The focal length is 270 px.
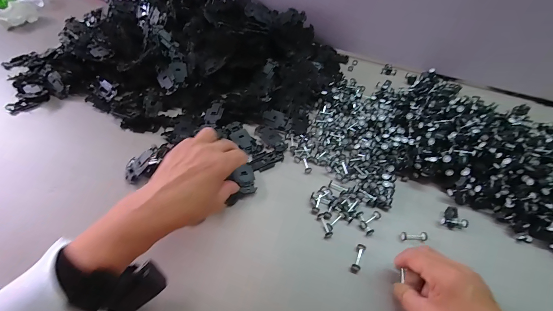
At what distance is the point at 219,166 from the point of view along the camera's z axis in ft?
0.913

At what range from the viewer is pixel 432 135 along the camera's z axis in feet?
1.318

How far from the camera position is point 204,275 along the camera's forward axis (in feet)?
1.098

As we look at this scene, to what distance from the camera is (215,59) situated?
0.470 m

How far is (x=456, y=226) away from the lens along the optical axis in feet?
1.184

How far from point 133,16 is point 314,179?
1.550 ft

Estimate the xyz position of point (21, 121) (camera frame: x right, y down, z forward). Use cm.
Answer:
(-42.9, -5.7, 45.2)

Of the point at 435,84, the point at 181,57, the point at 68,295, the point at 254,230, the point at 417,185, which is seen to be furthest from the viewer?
the point at 435,84

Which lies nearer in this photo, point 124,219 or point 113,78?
point 124,219

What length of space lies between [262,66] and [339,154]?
0.722ft

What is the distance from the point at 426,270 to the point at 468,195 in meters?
0.173

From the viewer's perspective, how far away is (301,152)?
1.386ft

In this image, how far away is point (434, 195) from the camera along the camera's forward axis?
0.395 metres

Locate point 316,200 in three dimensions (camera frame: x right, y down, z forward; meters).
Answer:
(0.056, 0.062, 0.371)

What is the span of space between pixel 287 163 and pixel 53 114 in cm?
41.0

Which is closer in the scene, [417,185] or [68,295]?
[68,295]

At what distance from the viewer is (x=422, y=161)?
0.394 m

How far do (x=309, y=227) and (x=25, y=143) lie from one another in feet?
1.569

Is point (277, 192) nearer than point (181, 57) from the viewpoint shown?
Yes

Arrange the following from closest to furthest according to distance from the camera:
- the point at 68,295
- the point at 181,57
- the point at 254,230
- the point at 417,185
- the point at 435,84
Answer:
1. the point at 68,295
2. the point at 254,230
3. the point at 417,185
4. the point at 181,57
5. the point at 435,84

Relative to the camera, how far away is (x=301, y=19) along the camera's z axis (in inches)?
20.43

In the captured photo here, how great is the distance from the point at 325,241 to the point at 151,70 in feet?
1.331

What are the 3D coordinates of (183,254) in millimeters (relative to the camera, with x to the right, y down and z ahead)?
(-115, 122, 331)
